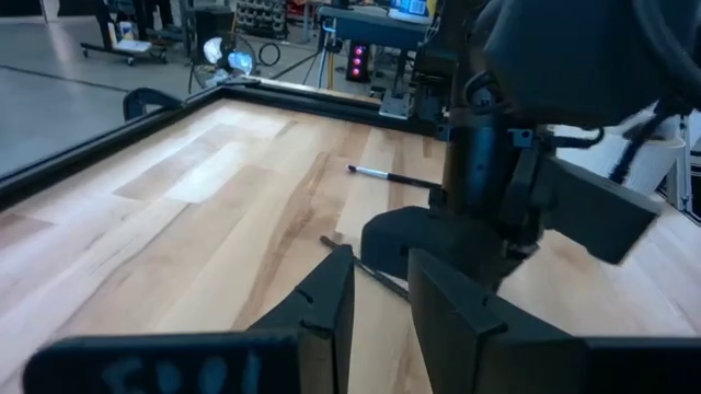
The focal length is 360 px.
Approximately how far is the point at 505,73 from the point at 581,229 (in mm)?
106

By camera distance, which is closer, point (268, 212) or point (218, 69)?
point (268, 212)

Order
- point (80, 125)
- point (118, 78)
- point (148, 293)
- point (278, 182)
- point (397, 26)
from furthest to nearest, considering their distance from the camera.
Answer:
1. point (118, 78)
2. point (80, 125)
3. point (397, 26)
4. point (278, 182)
5. point (148, 293)

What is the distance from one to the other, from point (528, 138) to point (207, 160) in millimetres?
353

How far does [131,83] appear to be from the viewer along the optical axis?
3056mm

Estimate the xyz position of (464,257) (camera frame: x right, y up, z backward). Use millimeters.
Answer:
(50, -26, -159)

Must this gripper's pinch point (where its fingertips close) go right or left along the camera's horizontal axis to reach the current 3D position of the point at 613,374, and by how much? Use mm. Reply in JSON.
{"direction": "right", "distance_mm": 18}

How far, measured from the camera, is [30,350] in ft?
0.64

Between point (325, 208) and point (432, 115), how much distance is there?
316 millimetres

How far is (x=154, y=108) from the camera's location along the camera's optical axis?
503 mm

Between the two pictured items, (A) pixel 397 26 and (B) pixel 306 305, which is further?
(A) pixel 397 26

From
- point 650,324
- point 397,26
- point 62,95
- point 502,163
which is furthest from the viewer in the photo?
point 62,95

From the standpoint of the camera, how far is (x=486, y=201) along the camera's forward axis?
0.655 ft

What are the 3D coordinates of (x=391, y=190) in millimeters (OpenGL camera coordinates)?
(45, 11, -419)

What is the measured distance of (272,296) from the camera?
256mm

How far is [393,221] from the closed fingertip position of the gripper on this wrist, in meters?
0.07

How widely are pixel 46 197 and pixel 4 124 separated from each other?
2.62m

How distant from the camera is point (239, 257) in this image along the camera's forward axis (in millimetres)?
285

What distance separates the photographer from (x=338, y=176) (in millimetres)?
431

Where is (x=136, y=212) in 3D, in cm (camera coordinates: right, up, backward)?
(-19.4, -1.1, -31.4)

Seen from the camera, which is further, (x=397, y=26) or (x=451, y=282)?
(x=397, y=26)

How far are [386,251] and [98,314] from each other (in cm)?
19.0

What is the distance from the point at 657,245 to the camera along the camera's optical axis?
1.304ft

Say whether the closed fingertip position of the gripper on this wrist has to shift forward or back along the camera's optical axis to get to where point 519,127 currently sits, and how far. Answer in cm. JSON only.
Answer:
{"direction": "forward", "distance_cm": 8.0}

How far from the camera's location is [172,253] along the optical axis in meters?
0.28

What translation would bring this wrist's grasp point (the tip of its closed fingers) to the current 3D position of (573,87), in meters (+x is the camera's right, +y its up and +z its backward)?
(0.065, 0.058, -0.010)

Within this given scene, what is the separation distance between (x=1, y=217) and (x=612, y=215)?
42.8 centimetres
